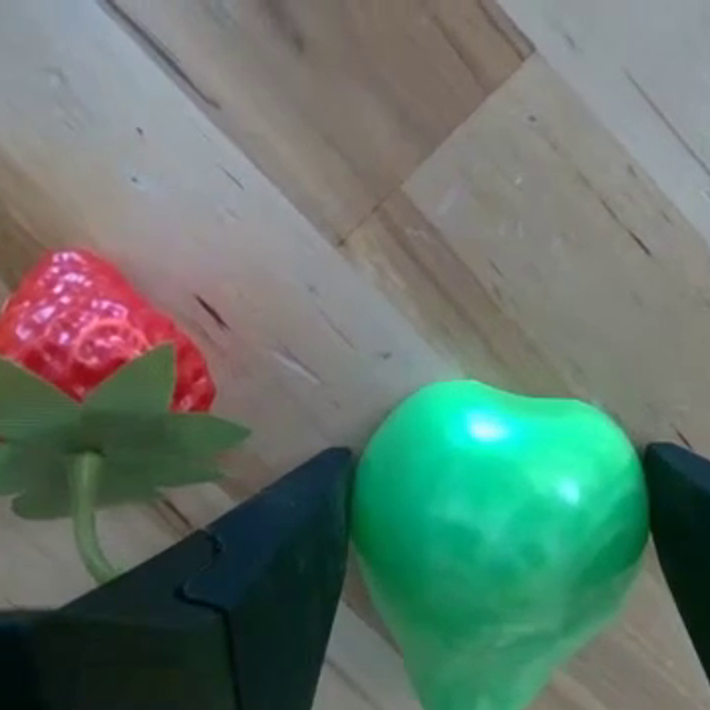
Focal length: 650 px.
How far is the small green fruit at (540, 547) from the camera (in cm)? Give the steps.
True size ≈ 4.2 cm
Opposite edges: (358, 547), (643, 547)
Apparent size = 643 - 358 = 285 px
Distance = focal length * true size / apparent size = 650 * 4.2 / 285 = 9.6 cm
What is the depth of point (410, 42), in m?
0.090
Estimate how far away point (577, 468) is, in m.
0.090
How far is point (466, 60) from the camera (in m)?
0.090
